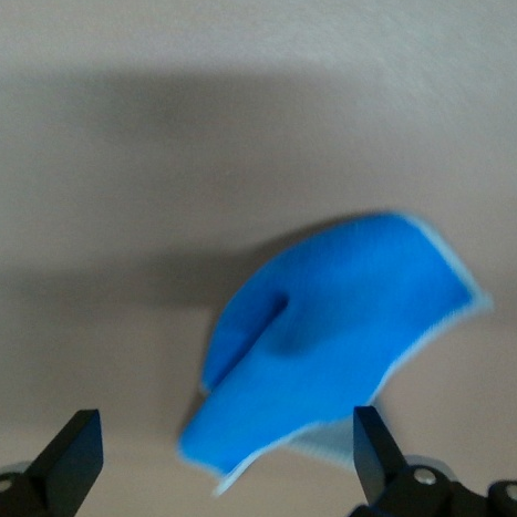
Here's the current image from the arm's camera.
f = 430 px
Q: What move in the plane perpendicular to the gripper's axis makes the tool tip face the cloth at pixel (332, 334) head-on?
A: 52 millimeters right; 11 millimeters up
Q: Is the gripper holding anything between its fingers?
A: No, nothing is clamped between the gripper's fingers.
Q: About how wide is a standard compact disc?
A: A standard compact disc is about 12 centimetres across.
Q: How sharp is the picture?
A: The picture is somewhat soft and blurry.
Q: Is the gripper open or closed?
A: The gripper is open, with its two fingers spread wide apart.
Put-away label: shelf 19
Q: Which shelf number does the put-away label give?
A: Shelf 19
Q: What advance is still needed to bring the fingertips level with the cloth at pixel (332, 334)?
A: ~67 millimeters
